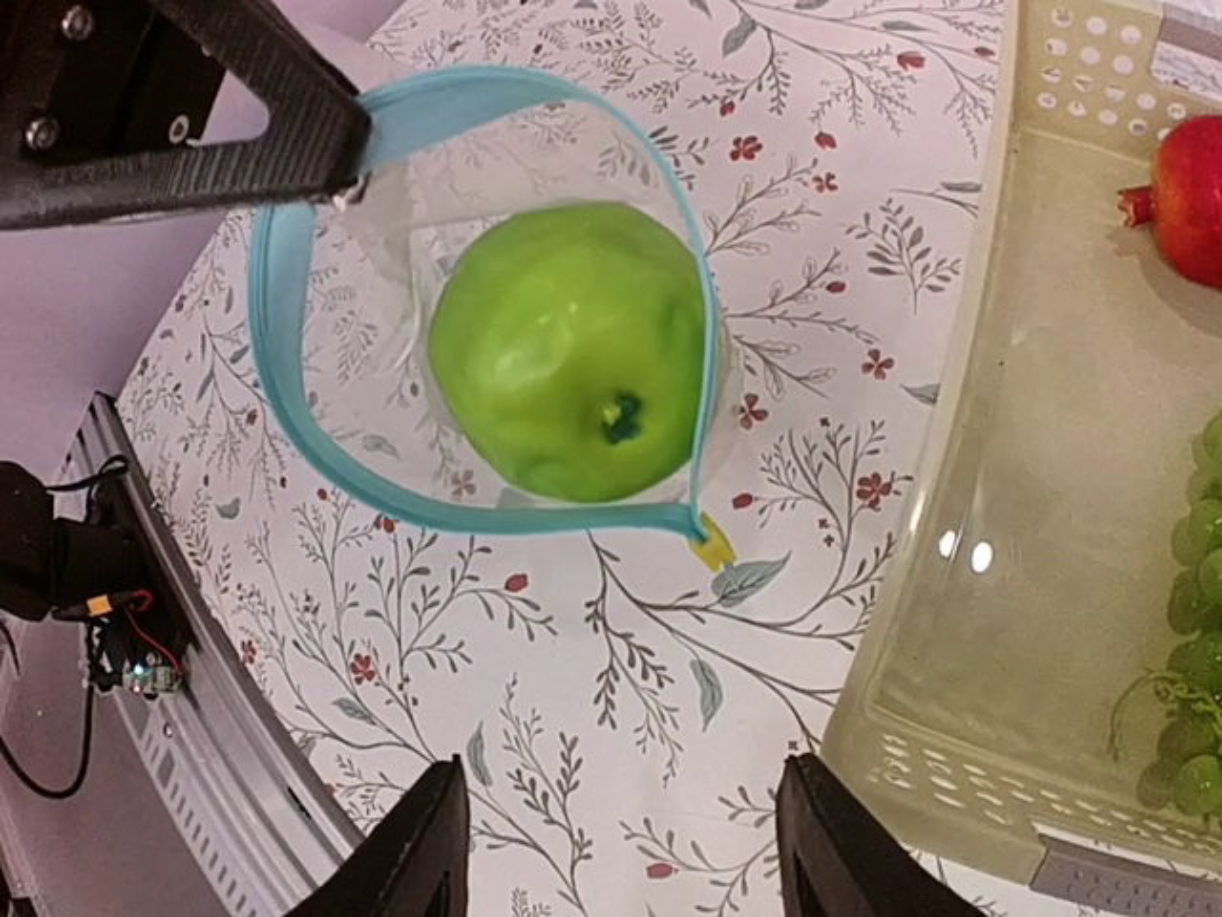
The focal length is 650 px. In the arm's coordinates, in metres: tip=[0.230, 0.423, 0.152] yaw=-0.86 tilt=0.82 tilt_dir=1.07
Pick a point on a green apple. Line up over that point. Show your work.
Green apple: pixel (566, 333)
Going straight down, the gripper lands at: (763, 709)
Error right in the image ≈ -0.013 m
Error up in the image ≈ 0.085 m
Image right, in the arm's axes = (cos(yaw), sin(yaw)) = (cos(-0.86), sin(-0.86)) = (0.652, -0.758)
Image up, in the arm's axes = (-sin(yaw), cos(yaw)) = (0.758, 0.652)
Move = error right · image right + error up · image up = -0.013 · (0.652, -0.758) + 0.085 · (0.758, 0.652) = (0.056, 0.065) m
Goal = tip + move = (0.230, 0.423) + (0.056, 0.065) = (0.286, 0.488) m
Length of the move = √(0.056² + 0.065²) = 0.086 m
Lined up before the move (within 0.02 m)? 0.086 ≥ 0.02, so no
